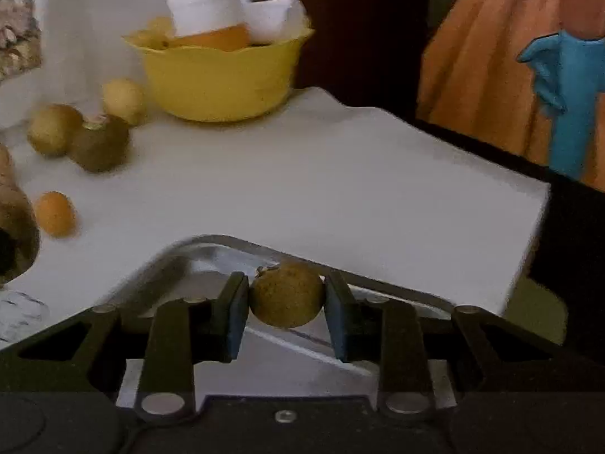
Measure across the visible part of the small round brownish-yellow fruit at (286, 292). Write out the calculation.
Physical size ~ 2.4 cm
Edges: (286, 259), (286, 329)
Size in the image = 329 - 259 = 70 px
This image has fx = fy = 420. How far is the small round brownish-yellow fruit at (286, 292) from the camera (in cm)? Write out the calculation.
Depth = focal length * physical size / size in the image = 420 * 2.4 / 70 = 14.4 cm
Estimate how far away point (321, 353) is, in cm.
20.9
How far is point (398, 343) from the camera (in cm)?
7.7
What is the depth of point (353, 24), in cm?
61.6
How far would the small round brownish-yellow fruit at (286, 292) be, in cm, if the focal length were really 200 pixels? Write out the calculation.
Depth = focal length * physical size / size in the image = 200 * 2.4 / 70 = 6.9 cm
